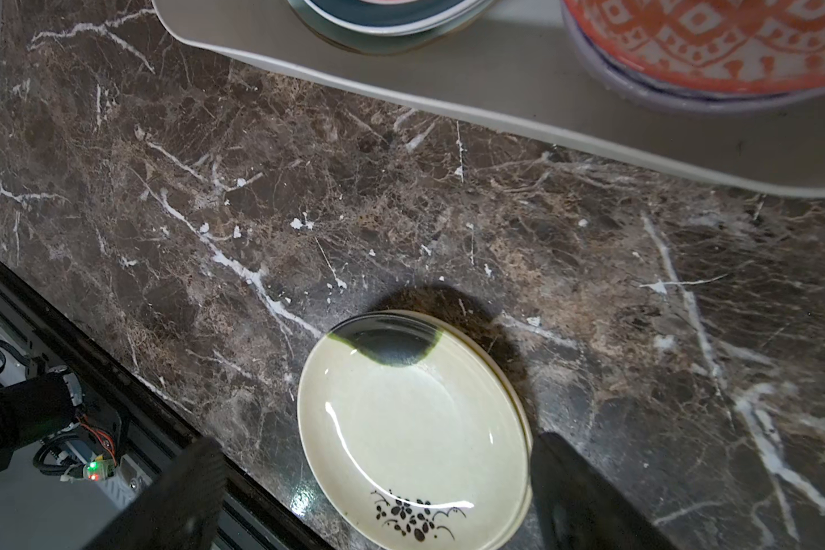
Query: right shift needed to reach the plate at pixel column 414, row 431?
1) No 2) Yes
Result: 2)
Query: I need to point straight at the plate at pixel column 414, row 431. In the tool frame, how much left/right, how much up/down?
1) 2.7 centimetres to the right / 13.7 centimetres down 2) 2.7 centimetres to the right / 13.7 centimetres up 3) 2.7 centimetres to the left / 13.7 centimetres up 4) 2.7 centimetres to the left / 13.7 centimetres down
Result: 1)
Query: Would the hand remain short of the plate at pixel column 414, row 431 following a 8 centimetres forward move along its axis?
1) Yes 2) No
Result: 1)
